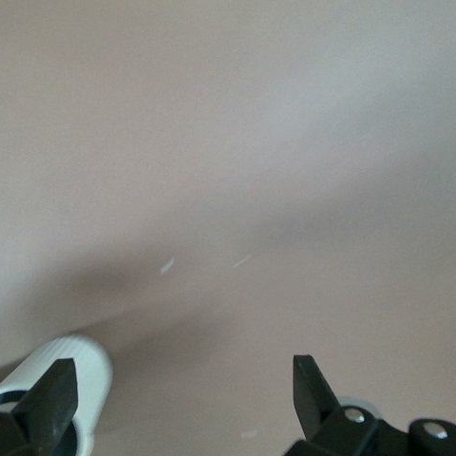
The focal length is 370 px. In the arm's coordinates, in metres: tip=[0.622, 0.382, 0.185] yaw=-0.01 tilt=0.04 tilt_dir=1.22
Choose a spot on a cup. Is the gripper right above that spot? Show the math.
Cup: at (95, 373)
Where the gripper would land: (194, 279)
Offset right in the image ≈ -0.089 m
Offset up in the image ≈ -0.079 m
Image right, in the arm's axes = (cos(yaw), sin(yaw)) = (cos(-0.01), sin(-0.01)) = (1.000, -0.010)
Image up, in the arm's axes = (-sin(yaw), cos(yaw)) = (0.010, 1.000)
Move = offset right · image right + offset up · image up = -0.089 · (1.000, -0.010) + (-0.079) · (0.010, 1.000) = (-0.090, -0.078) m
Target = tip + move = (0.622, 0.382) + (-0.090, -0.078) = (0.532, 0.304) m
Length of the move = √((-0.090)² + (-0.078)²) = 0.119 m
Lined up (within 0.02 m)? 0.119 ≥ 0.02, so no
